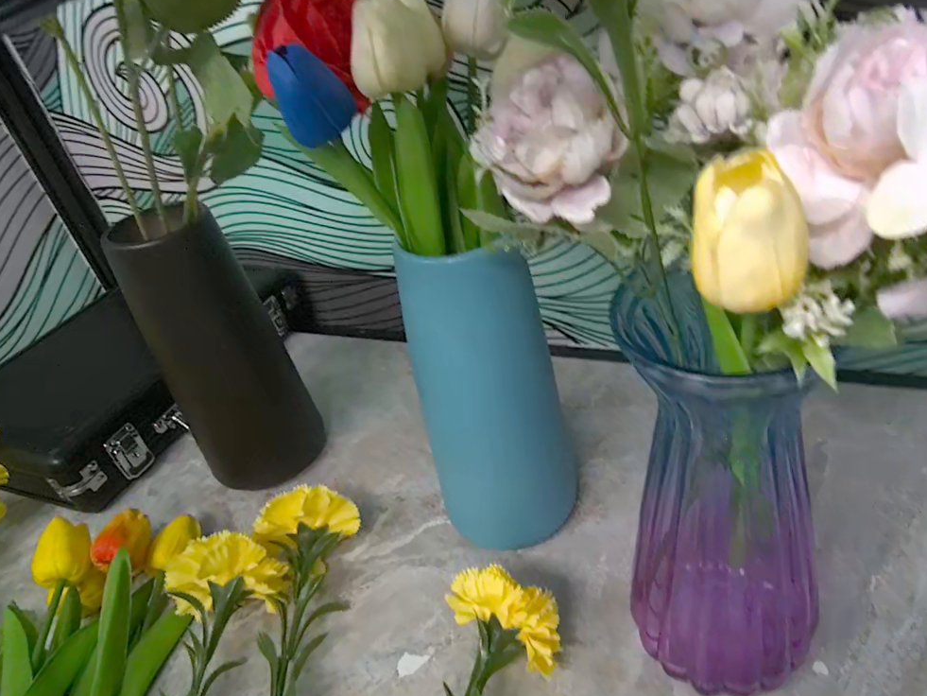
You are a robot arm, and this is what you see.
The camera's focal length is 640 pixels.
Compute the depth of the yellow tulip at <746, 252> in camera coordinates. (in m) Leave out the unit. 0.171
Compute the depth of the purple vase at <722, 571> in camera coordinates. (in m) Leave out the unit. 0.310
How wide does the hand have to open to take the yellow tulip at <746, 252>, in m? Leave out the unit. 0.030
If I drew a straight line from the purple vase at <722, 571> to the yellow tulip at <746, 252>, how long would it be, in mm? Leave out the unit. 186
